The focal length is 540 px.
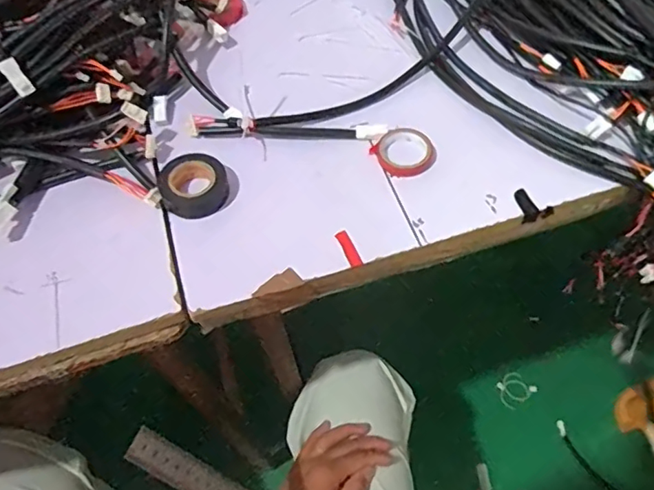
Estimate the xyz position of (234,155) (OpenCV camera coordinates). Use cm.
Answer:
(-7.9, -7.7, 46.4)

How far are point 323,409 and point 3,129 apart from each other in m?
0.447

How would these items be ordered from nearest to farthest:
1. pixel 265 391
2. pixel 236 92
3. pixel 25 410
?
1. pixel 236 92
2. pixel 25 410
3. pixel 265 391

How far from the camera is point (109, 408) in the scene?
69.7 cm

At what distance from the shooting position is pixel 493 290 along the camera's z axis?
1.102 meters

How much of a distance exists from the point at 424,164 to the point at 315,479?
12.46 inches

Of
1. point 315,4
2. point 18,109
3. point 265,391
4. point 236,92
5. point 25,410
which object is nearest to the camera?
point 18,109

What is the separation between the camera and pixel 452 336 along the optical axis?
1.117 meters

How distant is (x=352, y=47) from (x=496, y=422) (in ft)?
2.734

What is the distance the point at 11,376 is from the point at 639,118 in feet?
1.749

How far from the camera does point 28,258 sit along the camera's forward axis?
0.427 m

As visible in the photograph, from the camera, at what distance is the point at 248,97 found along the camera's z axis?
504mm

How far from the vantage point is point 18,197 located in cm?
44.3

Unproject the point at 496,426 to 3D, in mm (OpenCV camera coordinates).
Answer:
(339, 362, 1073)

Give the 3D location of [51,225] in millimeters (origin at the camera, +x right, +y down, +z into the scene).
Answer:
(-220, -16, 443)

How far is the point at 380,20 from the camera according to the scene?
559 mm

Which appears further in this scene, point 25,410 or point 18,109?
point 25,410

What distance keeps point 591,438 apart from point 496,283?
1.117 feet

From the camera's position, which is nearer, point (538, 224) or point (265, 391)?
point (538, 224)

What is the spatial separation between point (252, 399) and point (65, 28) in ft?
1.685

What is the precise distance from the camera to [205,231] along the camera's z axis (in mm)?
444

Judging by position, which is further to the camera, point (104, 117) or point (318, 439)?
point (318, 439)

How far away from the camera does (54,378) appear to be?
15.85 inches
